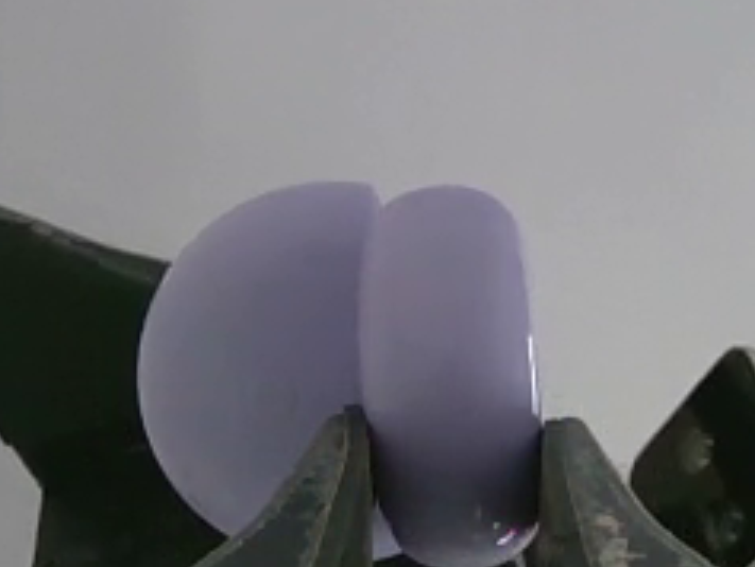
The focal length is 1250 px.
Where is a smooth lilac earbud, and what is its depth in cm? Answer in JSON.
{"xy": [444, 310], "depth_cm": 13.6}
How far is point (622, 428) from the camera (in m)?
0.815
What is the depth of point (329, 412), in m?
0.157
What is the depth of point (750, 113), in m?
0.767
